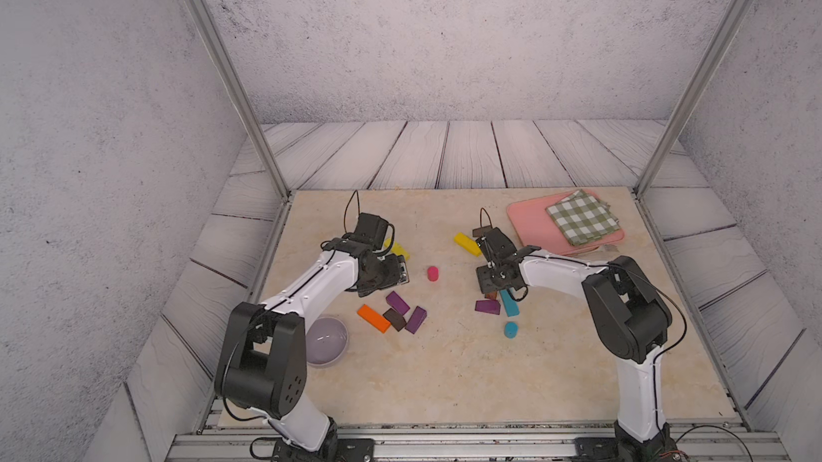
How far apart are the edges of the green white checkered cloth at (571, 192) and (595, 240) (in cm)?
17.8
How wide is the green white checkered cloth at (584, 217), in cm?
18.1
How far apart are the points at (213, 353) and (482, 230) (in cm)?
76.2
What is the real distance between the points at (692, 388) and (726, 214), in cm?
41.1
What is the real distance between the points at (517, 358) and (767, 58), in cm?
83.6
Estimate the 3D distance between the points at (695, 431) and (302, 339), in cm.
81.7
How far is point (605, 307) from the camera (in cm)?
53.4
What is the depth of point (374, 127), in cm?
109.4
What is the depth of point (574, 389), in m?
0.839
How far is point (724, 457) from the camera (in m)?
0.759
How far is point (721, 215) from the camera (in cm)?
90.8
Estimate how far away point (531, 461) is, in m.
0.756
